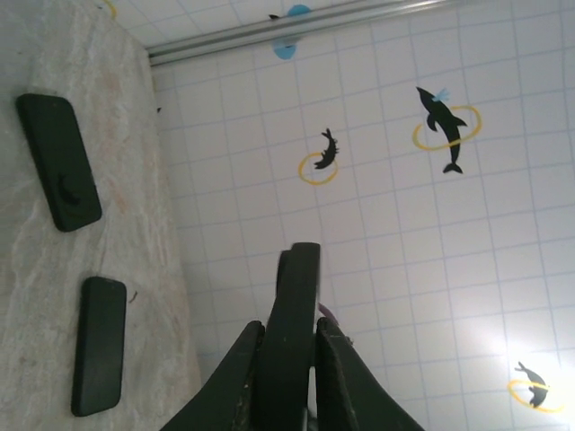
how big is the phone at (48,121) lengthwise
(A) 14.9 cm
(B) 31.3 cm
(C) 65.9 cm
(A)
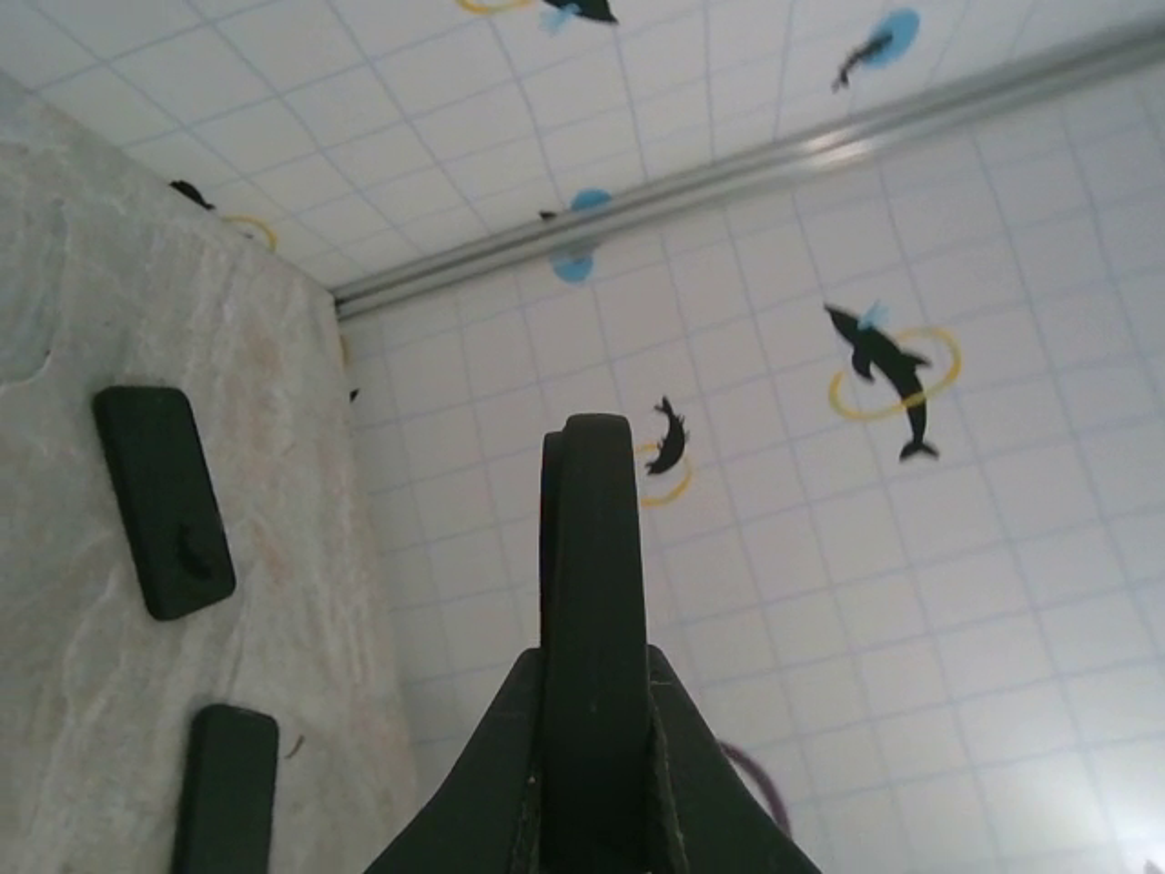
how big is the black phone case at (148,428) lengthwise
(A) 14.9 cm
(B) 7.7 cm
(A)
